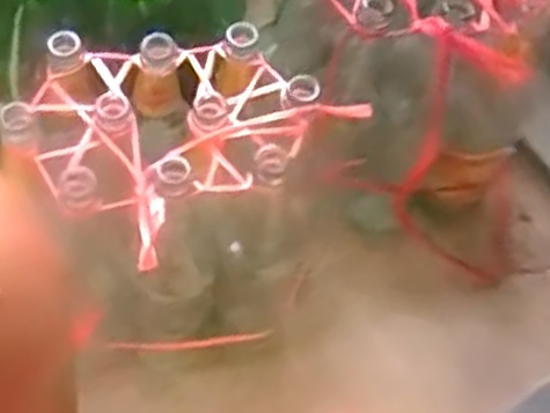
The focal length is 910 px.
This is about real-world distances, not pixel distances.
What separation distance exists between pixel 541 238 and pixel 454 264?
0.093 metres

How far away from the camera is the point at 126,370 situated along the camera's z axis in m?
0.792

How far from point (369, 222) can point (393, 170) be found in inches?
4.03

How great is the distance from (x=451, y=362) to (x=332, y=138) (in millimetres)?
241

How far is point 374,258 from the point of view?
0.912m

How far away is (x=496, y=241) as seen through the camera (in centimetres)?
94.0

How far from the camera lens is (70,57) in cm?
66.6

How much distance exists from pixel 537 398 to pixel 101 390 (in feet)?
1.201

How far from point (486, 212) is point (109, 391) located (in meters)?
0.423

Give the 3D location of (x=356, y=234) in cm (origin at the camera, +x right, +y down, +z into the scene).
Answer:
(7.9, 2.7, 91.6)

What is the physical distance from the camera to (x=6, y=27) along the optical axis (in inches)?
30.23

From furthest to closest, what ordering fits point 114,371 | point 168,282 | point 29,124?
point 114,371 > point 168,282 > point 29,124

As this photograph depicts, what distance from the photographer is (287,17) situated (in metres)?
0.823

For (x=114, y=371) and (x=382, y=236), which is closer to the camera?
(x=114, y=371)

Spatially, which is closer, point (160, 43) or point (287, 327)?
point (160, 43)

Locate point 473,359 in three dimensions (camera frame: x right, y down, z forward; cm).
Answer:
(18.3, 14.2, 87.7)

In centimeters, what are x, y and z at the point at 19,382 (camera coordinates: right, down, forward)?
(-8.5, 5.9, 30.0)

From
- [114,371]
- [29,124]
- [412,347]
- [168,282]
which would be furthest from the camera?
[412,347]

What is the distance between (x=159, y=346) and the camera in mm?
774

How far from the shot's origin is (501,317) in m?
0.905

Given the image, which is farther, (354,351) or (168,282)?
(354,351)

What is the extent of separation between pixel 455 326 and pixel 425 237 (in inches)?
3.73

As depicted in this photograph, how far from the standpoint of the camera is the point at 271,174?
62.9cm
